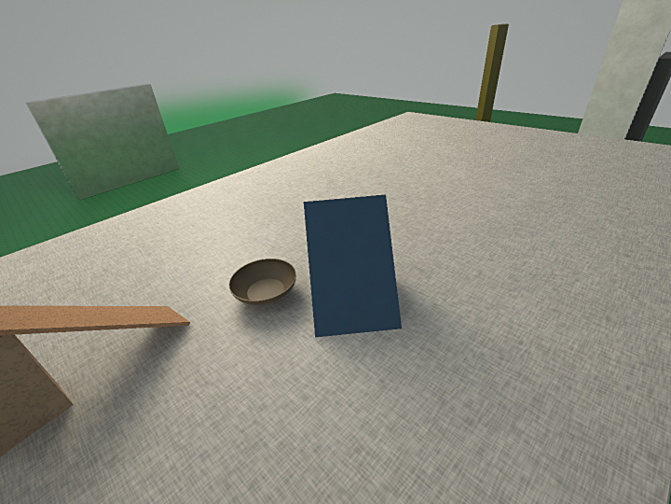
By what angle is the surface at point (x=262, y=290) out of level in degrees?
0 deg

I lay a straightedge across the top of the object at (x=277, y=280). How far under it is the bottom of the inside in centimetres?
2.6 cm

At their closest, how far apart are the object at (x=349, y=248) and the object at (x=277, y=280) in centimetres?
2.5 cm

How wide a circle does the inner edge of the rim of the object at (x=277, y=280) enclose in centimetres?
10.4 cm

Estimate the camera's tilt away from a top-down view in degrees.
56 deg

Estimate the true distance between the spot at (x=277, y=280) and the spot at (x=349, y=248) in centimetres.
15.5 cm

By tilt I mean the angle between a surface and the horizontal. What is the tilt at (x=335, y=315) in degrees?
48 deg

